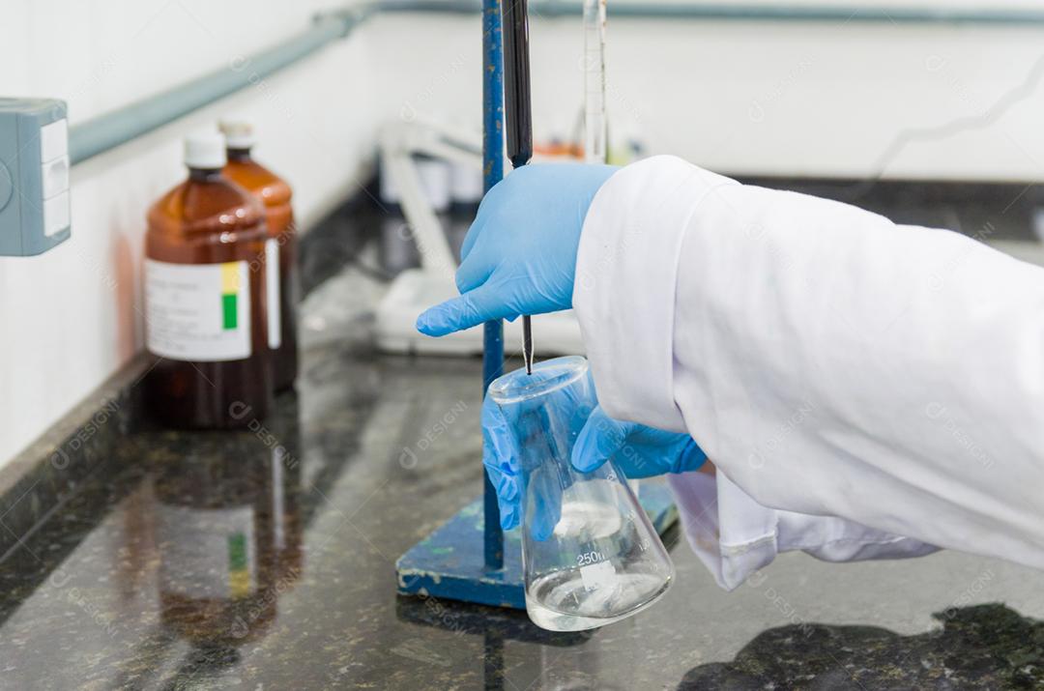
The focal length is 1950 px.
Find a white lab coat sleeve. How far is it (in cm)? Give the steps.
Pixel: (768, 531)
Opposite edges: (679, 516), (934, 551)
Apparent size = sqrt((934 - 679)^2 + (551 - 516)^2) = 257 px
Actual size: about 14.7 cm
Depth = focal length * actual size / apparent size = 1950 * 14.7 / 257 = 111.5 cm
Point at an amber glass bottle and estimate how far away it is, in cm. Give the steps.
Pixel: (206, 298)
Opposite edges: (204, 134), (208, 427)
Apparent size = sqrt((208 - 204)^2 + (427 - 134)^2) = 293 px
Actual size: about 20.5 cm
Depth = focal length * actual size / apparent size = 1950 * 20.5 / 293 = 136.4 cm
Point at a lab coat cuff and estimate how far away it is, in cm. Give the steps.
Pixel: (636, 283)
Opposite edges: (623, 418), (651, 158)
Apparent size = sqrt((651 - 623)^2 + (418 - 158)^2) = 262 px
Actual size: about 13.4 cm
Depth = focal length * actual size / apparent size = 1950 * 13.4 / 262 = 99.7 cm
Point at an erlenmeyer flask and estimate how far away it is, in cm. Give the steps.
Pixel: (574, 508)
Opposite edges: (535, 366), (608, 623)
Apparent size = sqrt((608 - 535)^2 + (623 - 366)^2) = 267 px
Actual size: about 14.4 cm
Depth = focal length * actual size / apparent size = 1950 * 14.4 / 267 = 105.2 cm
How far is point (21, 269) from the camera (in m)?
1.24
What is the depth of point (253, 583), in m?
1.17
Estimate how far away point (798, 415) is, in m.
0.99
